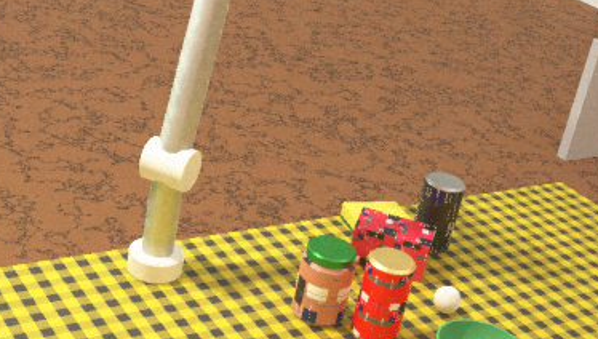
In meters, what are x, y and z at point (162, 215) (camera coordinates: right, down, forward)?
(-0.188, 0.062, 1.395)

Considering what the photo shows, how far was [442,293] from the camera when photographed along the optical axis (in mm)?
1487

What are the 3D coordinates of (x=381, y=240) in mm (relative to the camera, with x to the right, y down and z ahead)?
(126, 108, 1555)

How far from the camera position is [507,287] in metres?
1.610

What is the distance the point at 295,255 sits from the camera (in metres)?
1.573

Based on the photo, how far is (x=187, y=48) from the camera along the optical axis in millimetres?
1332

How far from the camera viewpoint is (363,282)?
137.5cm

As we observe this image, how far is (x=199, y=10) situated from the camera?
131.9cm

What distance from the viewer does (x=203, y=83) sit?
4.418 feet

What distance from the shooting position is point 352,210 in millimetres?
1682

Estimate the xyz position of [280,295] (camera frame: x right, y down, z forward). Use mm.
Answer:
(-27, 180, 1463)

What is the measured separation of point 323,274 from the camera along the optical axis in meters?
1.368
